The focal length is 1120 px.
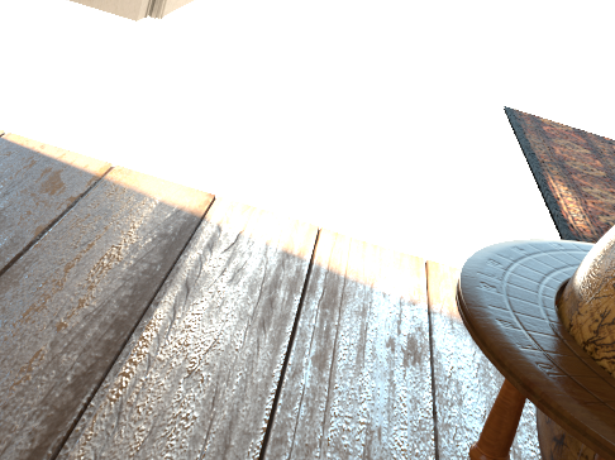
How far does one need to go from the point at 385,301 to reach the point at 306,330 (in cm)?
62

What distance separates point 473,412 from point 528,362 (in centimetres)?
222

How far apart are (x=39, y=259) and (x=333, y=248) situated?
4.90 ft

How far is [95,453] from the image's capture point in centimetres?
296

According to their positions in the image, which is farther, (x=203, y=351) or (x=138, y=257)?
(x=138, y=257)

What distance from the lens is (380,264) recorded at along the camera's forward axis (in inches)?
199

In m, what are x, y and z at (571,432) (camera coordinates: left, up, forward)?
(-0.37, -0.28, 1.56)

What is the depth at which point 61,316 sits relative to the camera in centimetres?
364

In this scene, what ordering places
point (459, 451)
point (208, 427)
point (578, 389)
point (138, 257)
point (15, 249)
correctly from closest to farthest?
point (578, 389), point (208, 427), point (459, 451), point (15, 249), point (138, 257)

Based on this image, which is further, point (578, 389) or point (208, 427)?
point (208, 427)

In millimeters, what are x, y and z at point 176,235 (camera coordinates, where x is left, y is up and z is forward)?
(536, -22, 4633)

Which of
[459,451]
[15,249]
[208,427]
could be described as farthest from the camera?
[15,249]

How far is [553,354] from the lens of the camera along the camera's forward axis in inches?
68.5

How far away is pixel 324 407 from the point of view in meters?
3.58

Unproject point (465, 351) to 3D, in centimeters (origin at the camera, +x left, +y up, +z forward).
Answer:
(-61, -47, 434)

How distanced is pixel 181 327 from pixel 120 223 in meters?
0.91

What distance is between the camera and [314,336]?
13.4 feet

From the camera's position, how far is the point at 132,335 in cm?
366

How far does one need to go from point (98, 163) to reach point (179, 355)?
1844 mm

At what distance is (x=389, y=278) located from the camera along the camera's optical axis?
4900 millimetres

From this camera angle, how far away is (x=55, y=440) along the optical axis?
2964 mm

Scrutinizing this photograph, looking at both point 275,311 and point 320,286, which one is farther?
point 320,286

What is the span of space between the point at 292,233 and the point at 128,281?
1.19 m
